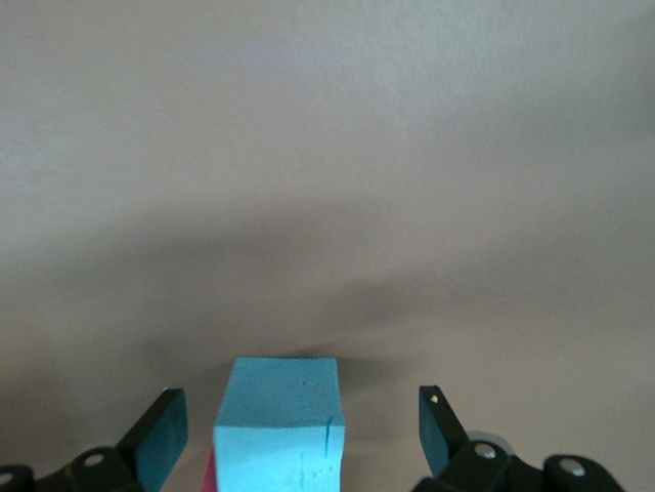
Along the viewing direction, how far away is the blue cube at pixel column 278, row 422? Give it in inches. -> 7.0 inches
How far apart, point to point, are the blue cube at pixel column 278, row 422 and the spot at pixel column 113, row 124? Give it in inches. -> 6.5 inches
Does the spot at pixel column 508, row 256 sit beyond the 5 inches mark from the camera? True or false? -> True
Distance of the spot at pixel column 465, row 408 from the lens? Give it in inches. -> 9.7 inches
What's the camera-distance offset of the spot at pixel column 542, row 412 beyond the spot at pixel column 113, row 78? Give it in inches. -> 2.4 inches
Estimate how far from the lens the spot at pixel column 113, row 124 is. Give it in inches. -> 7.6 inches
